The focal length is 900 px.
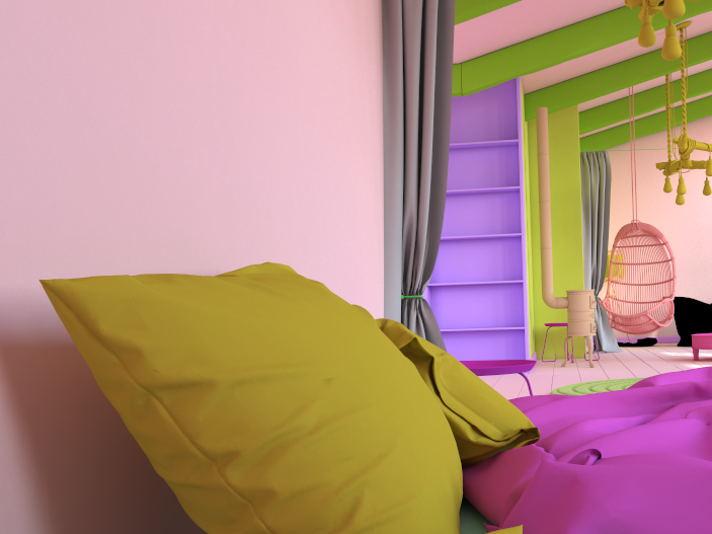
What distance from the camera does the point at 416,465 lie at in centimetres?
147

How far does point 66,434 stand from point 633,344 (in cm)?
1277

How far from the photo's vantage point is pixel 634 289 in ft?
45.5

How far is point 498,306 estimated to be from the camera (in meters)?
9.19

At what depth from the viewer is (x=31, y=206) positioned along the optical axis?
1.53 m

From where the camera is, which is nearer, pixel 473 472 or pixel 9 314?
pixel 9 314

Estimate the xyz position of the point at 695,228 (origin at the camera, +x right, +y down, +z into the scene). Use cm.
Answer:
(528, -60, 1371)

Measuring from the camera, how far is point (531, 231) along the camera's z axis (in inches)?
436

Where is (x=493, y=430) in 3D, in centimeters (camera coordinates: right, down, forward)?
(33, 39, 213)

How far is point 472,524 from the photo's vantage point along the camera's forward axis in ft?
6.26

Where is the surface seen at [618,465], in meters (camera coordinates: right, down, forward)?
(0.44, 0.33, 1.47)

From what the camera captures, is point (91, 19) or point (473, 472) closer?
point (91, 19)

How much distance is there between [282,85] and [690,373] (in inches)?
62.0

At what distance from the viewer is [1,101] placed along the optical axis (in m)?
1.47

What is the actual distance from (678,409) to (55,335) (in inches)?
60.1

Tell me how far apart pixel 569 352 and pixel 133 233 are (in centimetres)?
961

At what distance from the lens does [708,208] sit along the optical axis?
13683 mm

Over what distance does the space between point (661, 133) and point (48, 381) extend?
13.6 metres

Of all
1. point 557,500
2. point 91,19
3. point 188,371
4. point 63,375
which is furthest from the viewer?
point 91,19

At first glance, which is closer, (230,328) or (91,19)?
(230,328)

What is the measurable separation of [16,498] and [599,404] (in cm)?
153

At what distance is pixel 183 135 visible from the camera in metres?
2.15

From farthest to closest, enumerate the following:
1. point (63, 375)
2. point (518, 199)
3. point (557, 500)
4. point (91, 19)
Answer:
point (518, 199), point (91, 19), point (63, 375), point (557, 500)
